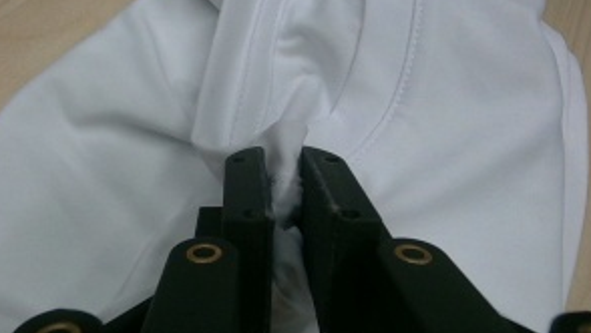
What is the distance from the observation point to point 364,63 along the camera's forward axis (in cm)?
11.4

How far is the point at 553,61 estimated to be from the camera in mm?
115

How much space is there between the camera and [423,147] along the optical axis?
0.11 m

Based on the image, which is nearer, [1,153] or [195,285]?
[195,285]

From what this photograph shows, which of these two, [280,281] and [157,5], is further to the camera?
[157,5]

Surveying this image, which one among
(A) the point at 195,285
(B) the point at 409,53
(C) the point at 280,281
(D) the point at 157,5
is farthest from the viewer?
(D) the point at 157,5

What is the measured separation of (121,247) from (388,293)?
7.3 cm

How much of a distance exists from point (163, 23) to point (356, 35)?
0.06 m

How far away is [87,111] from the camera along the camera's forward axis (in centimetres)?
12.0

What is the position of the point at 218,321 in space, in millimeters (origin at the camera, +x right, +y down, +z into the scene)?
(-10, 20, 55)

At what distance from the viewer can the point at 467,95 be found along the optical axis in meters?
0.11

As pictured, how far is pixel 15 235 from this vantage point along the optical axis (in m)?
0.10

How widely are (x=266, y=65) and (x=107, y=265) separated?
0.07 m

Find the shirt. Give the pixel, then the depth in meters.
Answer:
(439, 95), 0.113 meters

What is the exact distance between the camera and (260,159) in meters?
0.09

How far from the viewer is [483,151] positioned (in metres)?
0.11

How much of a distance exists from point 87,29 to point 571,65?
172mm

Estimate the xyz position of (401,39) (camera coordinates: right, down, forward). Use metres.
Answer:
(0.027, -0.033, 0.114)
